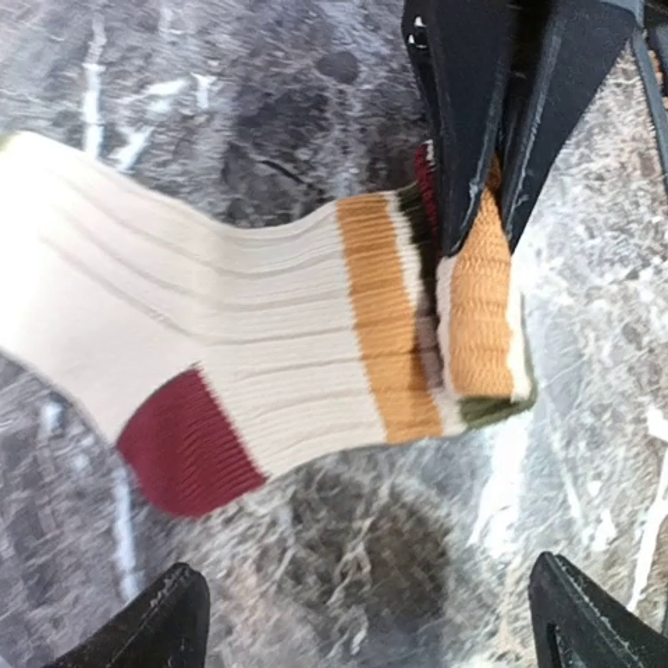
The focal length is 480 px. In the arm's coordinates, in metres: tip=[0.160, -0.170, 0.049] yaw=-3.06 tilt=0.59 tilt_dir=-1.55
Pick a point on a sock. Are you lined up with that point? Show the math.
Sock: at (227, 354)
Spot straight below the gripper: (365, 542)
Error right in the picture ≈ -0.041 m
Error up in the picture ≈ 0.056 m
Picture right, in the arm's axes = (cos(yaw), sin(yaw)) = (cos(-3.06), sin(-3.06)) = (-0.997, -0.082)
Picture up, in the arm's axes = (-sin(yaw), cos(yaw)) = (0.082, -0.997)
Move = error right * picture right + error up * picture up = -0.041 * (-0.997, -0.082) + 0.056 * (0.082, -0.997) = (0.045, -0.052) m
New position = tip + move = (0.160, -0.170) + (0.045, -0.052) = (0.205, -0.222) m
Length of the move = sqrt(0.045^2 + (-0.052)^2) = 0.069 m
Lined up (within 0.02 m)? 0.069 >= 0.02, so no
